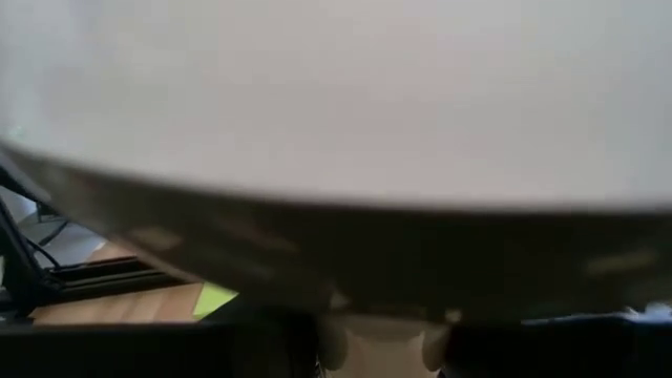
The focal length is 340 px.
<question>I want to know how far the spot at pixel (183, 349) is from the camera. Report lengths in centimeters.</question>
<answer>roughly 3.4 centimeters</answer>
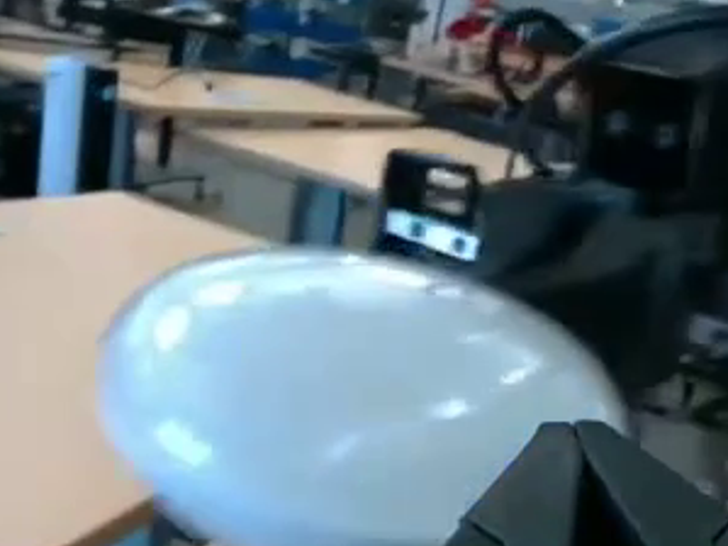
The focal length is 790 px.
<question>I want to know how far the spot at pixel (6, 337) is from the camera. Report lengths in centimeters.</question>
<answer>roughly 88.7 centimeters</answer>
